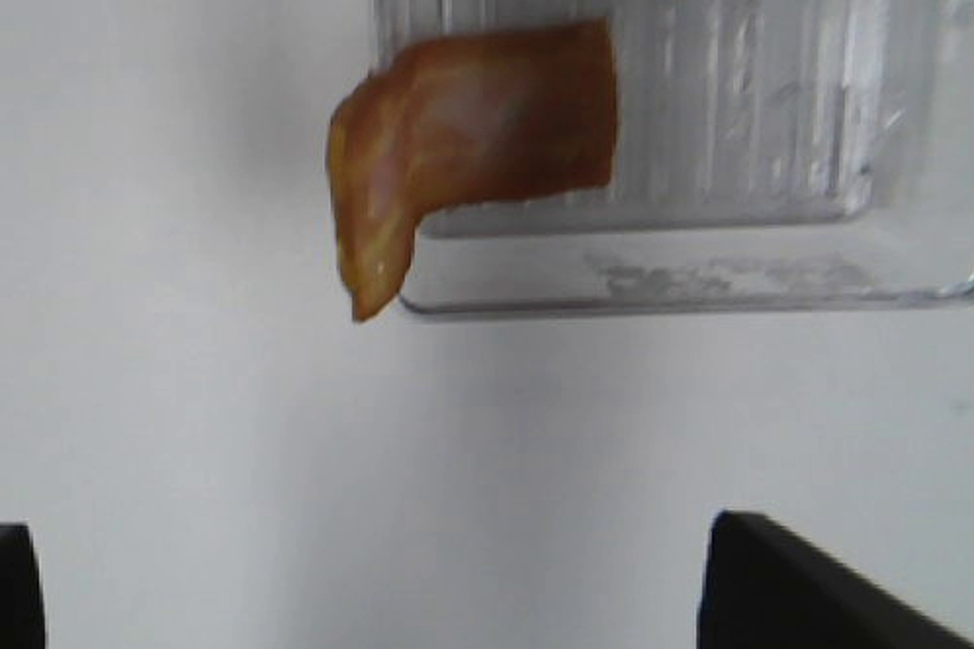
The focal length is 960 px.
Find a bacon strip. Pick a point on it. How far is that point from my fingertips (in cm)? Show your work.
Where the fingertips would meet: at (369, 586), depth ≈ 12.1 cm
Bacon strip: at (493, 116), depth ≈ 24.3 cm
Forward = object depth - fingertip depth = 24.3 - 12.1 = 12.2 cm
Right of the fingertips ≈ 3.1 cm
Down from the fingertips ≈ -8.6 cm
Total distance = √(forward² + right² + down²) = √(12.2² + 3.1² + (-8.6)²) = 15.2 cm
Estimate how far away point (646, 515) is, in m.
0.285
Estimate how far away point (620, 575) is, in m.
0.291
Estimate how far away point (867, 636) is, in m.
0.088
